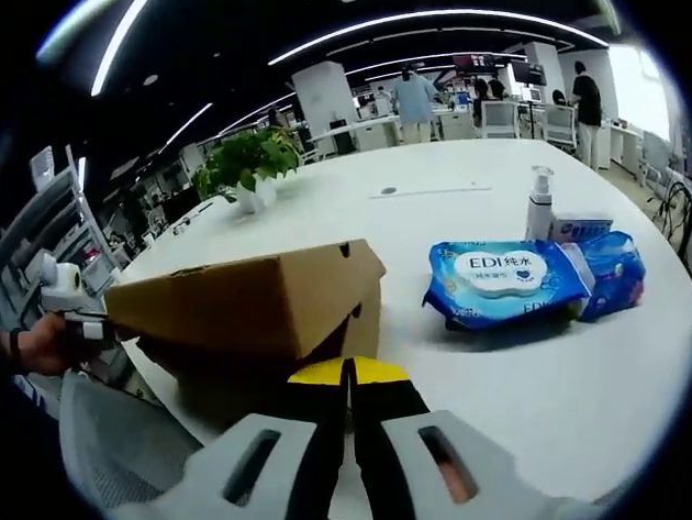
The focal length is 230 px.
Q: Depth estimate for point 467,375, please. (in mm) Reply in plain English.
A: The estimated depth of point 467,375 from the camera is 169 millimeters.
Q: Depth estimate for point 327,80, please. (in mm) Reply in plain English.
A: The estimated depth of point 327,80 from the camera is 4263 millimeters.
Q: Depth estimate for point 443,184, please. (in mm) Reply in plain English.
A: The estimated depth of point 443,184 from the camera is 497 millimeters.
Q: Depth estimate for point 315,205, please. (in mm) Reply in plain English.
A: The estimated depth of point 315,205 from the camera is 613 millimeters.
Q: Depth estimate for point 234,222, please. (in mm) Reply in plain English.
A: The estimated depth of point 234,222 from the camera is 741 millimeters.
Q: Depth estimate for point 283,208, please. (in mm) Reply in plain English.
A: The estimated depth of point 283,208 from the camera is 675 millimeters.
